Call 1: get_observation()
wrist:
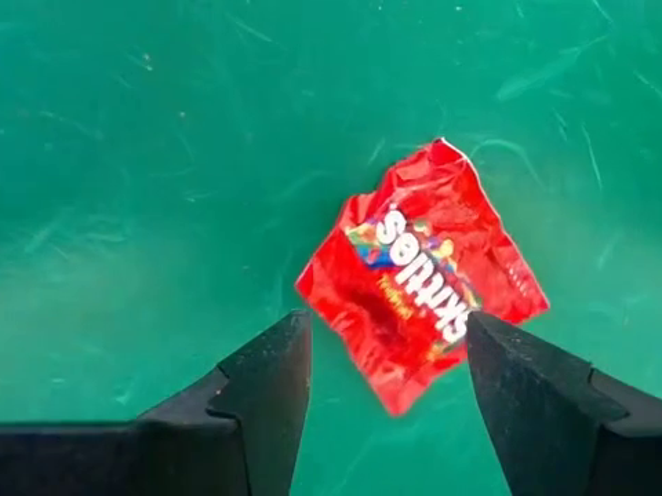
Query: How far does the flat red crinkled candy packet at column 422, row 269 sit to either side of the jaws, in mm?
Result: right by 15 mm
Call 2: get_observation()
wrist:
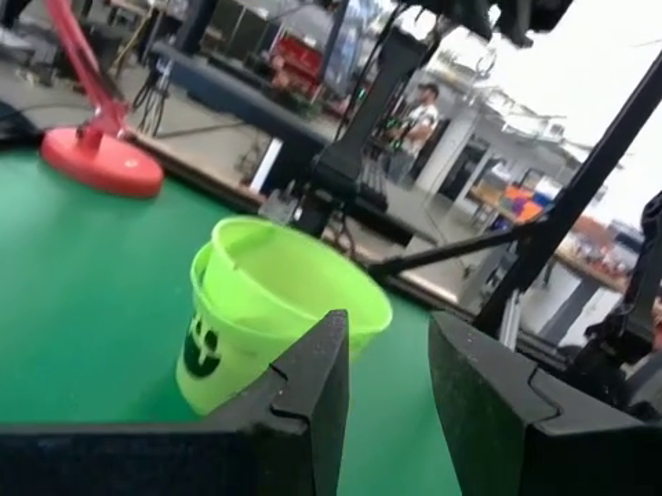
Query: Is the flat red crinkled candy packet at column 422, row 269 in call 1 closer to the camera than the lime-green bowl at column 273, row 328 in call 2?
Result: yes
